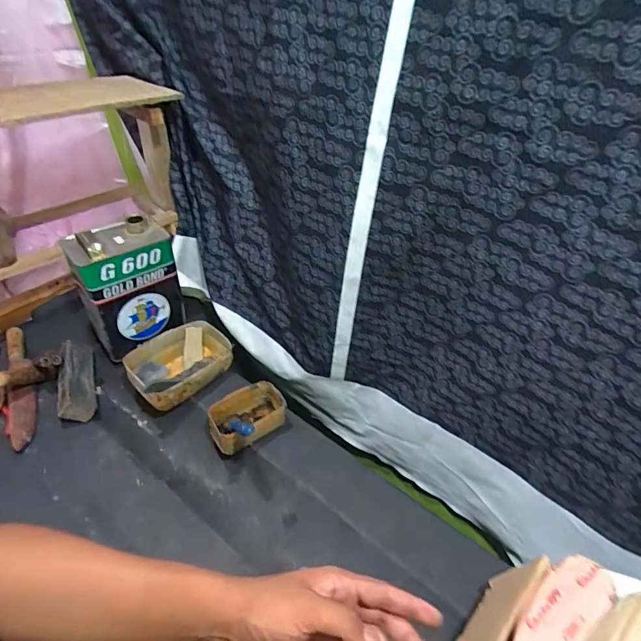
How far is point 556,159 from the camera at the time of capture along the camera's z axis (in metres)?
0.487

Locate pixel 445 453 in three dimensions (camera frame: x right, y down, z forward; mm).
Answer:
(266, 283, 867)

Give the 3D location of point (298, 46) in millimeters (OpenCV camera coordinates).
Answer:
(-33, -409, 608)

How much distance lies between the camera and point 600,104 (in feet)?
1.435

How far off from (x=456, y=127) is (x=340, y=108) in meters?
0.168

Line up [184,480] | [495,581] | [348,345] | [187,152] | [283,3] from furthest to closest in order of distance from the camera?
[187,152] → [348,345] → [184,480] → [283,3] → [495,581]

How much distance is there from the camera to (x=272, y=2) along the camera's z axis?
22.73 inches

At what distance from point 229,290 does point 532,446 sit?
75.5 cm

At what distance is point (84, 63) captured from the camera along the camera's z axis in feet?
3.272

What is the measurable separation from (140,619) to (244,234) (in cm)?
73.8

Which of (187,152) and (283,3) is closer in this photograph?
(283,3)

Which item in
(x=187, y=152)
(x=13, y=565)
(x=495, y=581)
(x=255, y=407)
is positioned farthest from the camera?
(x=187, y=152)

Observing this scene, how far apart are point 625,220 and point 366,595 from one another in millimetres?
488

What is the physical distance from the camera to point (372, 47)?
53.1 cm

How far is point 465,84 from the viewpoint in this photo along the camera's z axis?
49.0 cm

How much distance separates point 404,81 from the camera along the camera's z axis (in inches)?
20.67

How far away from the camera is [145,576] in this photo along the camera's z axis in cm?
33.6

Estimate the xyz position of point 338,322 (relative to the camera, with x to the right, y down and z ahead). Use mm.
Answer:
(34, 3, 786)

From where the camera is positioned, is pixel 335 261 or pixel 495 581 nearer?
pixel 495 581

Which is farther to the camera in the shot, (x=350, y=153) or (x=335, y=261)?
(x=335, y=261)

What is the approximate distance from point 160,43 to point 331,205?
0.480m

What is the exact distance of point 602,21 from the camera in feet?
1.335

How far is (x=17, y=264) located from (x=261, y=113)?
1.683 ft
